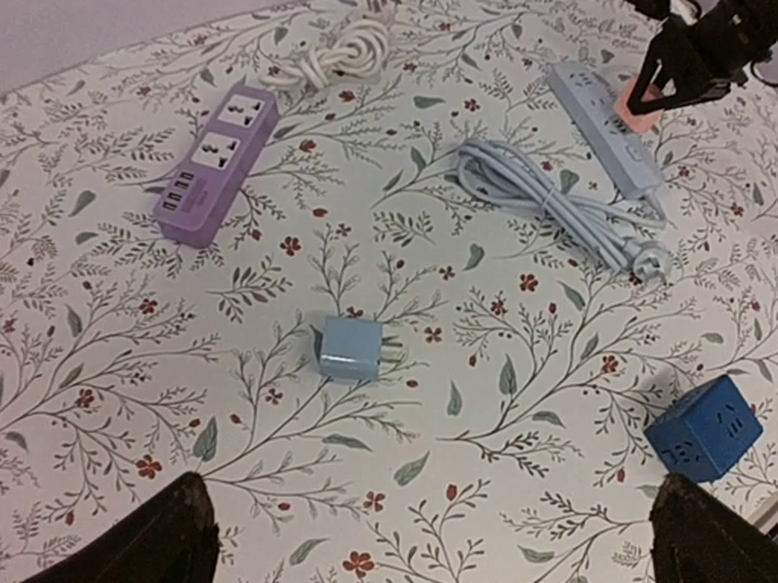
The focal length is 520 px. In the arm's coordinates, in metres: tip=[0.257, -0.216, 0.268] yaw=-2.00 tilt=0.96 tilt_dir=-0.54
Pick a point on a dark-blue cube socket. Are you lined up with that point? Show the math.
Dark-blue cube socket: at (707, 428)
Going straight down, the gripper lands at: (373, 512)
Gap right in the image ≈ 0.229 m
Gap up in the image ≈ 0.044 m
Image right, in the arm's axes = (cos(yaw), sin(yaw)) = (cos(-2.00), sin(-2.00)) = (-0.416, -0.909)
Image up, in the arm's axes = (-sin(yaw), cos(yaw)) = (0.909, -0.416)
Move = gap right × image right + gap up × image up = 0.229 × (-0.416, -0.909) + 0.044 × (0.909, -0.416) = (-0.055, -0.226) m
New position = tip + move = (0.257, -0.216) + (-0.055, -0.226) = (0.202, -0.442) m
Distance to move = √((-0.055)² + (-0.226)²) = 0.233 m
Lined up (within 0.02 m)? 0.233 ≥ 0.02, so no
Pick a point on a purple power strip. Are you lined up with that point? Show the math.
Purple power strip: at (190, 208)
Going straight down, the gripper lands at: (373, 512)
Gap right in the image ≈ -0.159 m
Gap up in the image ≈ 0.213 m
Image right, in the arm's axes = (cos(yaw), sin(yaw)) = (cos(-2.00), sin(-2.00)) = (-0.416, -0.909)
Image up, in the arm's axes = (-sin(yaw), cos(yaw)) = (0.909, -0.416)
Move = gap right × image right + gap up × image up = -0.159 × (-0.416, -0.909) + 0.213 × (0.909, -0.416) = (0.260, 0.056) m
New position = tip + move = (0.257, -0.216) + (0.260, 0.056) = (0.517, -0.160) m
Distance to move = √(0.260² + 0.056²) = 0.266 m
Lined up (within 0.02 m)? 0.266 ≥ 0.02, so no
